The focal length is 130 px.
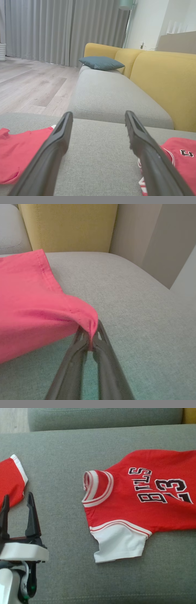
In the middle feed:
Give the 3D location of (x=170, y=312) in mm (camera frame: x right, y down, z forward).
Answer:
(129, 20, 246)

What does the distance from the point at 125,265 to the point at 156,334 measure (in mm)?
234

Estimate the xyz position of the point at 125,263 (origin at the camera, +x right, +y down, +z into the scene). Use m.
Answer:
(0.080, -0.113, 0.406)

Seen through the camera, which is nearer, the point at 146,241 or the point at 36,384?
the point at 36,384

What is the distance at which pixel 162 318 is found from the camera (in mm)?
229

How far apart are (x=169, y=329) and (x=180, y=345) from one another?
27mm

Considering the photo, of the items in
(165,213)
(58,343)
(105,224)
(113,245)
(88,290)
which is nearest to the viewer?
(58,343)

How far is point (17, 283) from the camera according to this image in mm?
205

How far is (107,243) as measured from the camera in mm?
570

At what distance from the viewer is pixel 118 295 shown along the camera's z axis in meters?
0.249

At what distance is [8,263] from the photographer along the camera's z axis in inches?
9.51

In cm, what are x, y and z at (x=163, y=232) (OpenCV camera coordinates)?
(20.2, -21.4, 44.2)

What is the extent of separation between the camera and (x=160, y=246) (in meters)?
0.470

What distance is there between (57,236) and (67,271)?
0.809 feet

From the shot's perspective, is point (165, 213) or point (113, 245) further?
point (113, 245)

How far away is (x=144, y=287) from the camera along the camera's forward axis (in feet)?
0.968

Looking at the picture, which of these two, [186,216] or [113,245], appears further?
[113,245]

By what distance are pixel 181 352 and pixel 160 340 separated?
1.23 inches

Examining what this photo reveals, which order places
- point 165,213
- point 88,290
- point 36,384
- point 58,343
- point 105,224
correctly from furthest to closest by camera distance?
point 105,224
point 165,213
point 88,290
point 58,343
point 36,384

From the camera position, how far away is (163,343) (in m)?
0.188

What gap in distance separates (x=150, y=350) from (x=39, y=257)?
24.2 centimetres

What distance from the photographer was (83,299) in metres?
0.222

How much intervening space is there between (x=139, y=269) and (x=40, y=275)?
27.2 centimetres
